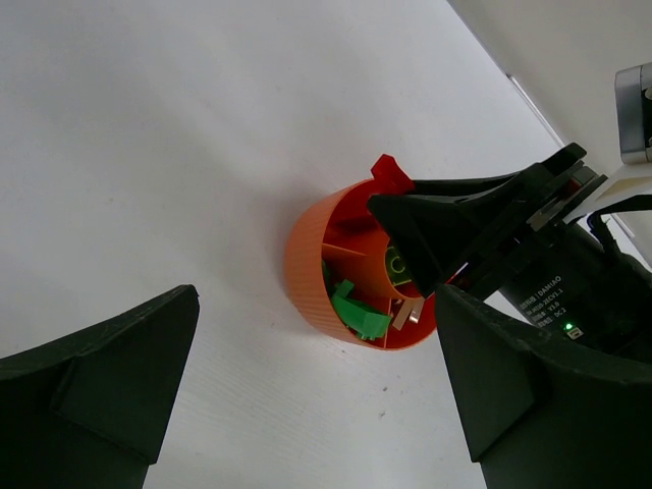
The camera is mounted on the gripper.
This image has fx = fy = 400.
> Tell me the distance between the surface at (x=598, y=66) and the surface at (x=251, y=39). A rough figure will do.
They're about 49 cm apart.
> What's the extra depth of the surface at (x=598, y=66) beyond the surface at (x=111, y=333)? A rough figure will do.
The gap is 46 cm.
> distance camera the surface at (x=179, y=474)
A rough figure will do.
Maybe 33 cm.
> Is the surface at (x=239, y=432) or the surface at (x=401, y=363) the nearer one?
The surface at (x=239, y=432) is the nearer one.
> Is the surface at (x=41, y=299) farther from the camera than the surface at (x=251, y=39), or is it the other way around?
the surface at (x=251, y=39)
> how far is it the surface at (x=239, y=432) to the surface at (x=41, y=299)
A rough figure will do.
My estimate is 20 cm.
